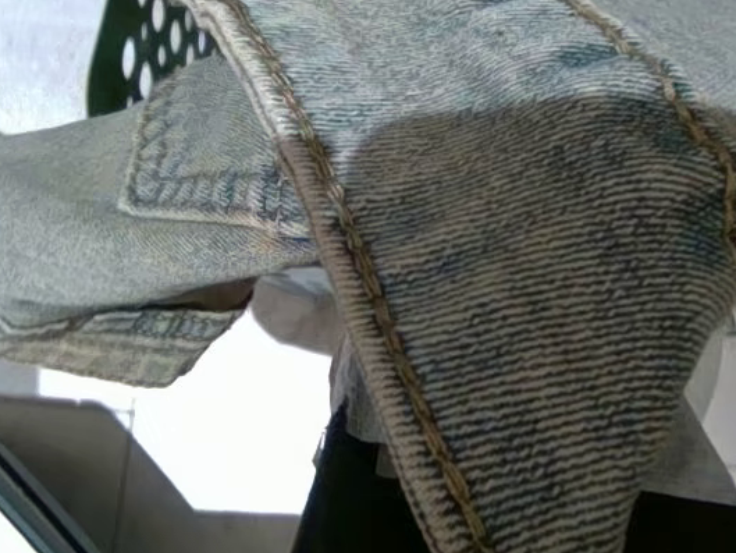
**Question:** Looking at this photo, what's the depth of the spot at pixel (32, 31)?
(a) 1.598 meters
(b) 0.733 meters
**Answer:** b

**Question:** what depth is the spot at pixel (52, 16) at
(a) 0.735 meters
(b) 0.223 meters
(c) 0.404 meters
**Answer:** a

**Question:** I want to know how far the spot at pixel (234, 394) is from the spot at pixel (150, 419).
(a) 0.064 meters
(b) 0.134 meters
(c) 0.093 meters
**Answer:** a

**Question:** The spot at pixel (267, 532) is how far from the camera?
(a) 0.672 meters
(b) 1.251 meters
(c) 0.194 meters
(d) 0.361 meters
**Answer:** a

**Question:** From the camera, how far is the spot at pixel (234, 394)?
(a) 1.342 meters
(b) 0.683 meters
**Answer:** b

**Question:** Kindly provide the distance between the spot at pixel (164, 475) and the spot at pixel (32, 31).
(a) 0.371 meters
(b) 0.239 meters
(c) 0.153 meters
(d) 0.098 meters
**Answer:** a

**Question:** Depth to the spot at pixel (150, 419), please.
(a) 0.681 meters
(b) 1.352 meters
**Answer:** a

